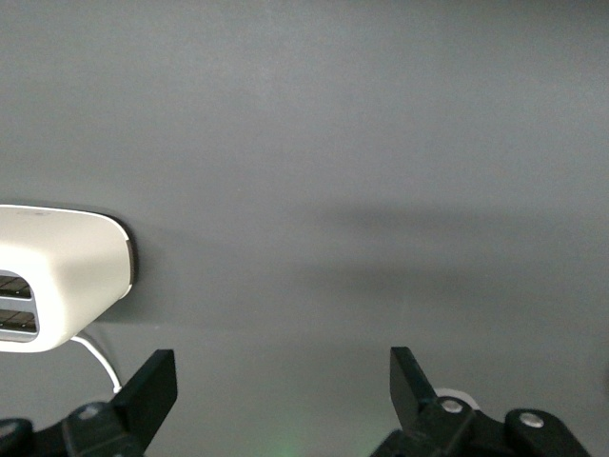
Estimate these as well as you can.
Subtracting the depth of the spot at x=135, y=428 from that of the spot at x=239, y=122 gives 14.1 in.
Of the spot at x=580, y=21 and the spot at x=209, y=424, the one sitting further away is the spot at x=209, y=424.
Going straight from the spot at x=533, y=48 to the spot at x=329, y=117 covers 9.9 in.
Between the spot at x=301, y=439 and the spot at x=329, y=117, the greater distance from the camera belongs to the spot at x=301, y=439.
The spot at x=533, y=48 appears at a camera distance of 17.0 in.
